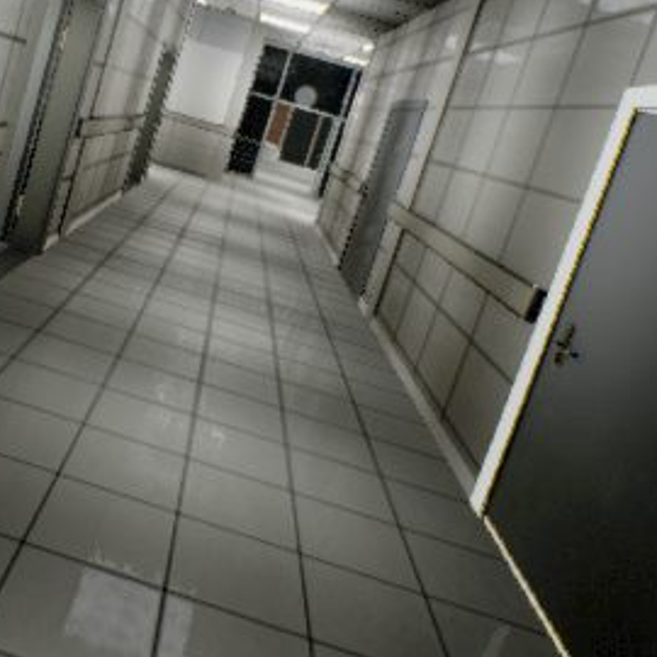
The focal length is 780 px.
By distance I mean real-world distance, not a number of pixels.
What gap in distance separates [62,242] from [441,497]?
4010 millimetres

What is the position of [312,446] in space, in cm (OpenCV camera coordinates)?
(-12, 60, 433)

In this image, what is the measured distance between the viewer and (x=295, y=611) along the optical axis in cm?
289

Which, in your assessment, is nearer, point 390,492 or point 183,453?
point 183,453

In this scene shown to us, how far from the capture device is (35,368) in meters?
3.91

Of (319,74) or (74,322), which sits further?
(319,74)

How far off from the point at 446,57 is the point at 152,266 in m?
3.52

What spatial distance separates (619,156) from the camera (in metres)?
3.87

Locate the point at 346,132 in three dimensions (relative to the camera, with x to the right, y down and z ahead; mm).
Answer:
(251, -3263, 12830)

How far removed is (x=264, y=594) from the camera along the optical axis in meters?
2.91

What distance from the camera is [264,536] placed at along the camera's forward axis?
10.7ft

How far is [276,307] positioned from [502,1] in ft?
10.3

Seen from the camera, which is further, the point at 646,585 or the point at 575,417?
the point at 575,417

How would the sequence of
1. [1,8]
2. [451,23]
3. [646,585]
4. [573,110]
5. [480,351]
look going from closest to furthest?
[646,585] < [1,8] < [573,110] < [480,351] < [451,23]

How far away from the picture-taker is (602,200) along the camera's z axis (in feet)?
12.9

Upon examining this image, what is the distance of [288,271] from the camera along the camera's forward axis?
29.1 feet

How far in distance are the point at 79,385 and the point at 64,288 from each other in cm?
167

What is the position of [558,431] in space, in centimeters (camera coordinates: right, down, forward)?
(94, 41, 376)

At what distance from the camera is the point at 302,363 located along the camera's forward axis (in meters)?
5.69

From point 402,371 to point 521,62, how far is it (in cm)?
237

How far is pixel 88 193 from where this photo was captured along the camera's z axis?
752cm

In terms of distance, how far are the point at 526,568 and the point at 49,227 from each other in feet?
14.3

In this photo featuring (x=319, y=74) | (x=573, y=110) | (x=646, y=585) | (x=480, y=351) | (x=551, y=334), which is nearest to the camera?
(x=646, y=585)
